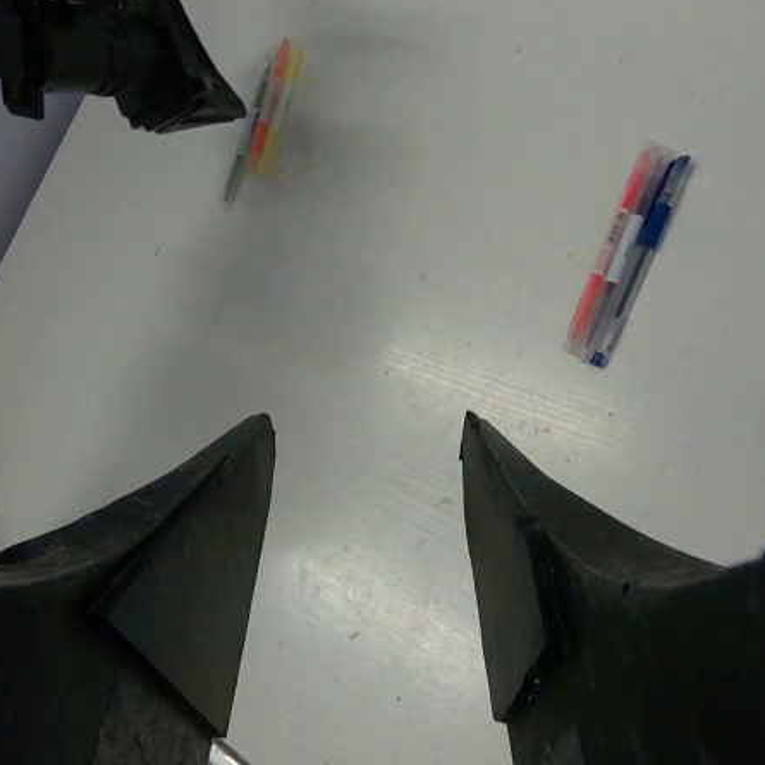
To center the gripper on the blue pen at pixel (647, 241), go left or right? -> right
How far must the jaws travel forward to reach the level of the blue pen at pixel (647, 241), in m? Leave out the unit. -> 0.252
